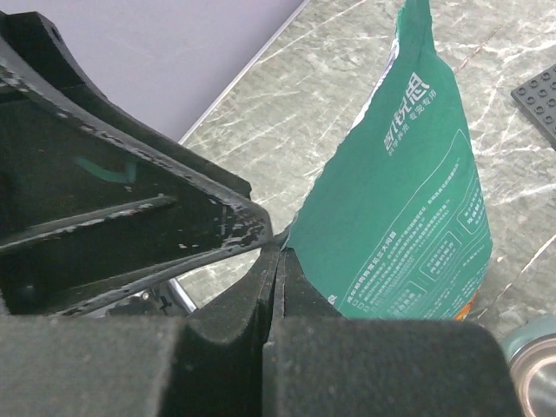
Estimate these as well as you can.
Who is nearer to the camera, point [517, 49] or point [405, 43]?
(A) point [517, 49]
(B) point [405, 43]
(B) point [405, 43]
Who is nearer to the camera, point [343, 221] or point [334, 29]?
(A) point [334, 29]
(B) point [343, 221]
(B) point [343, 221]
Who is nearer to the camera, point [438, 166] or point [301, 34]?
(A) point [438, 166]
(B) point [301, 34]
(A) point [438, 166]
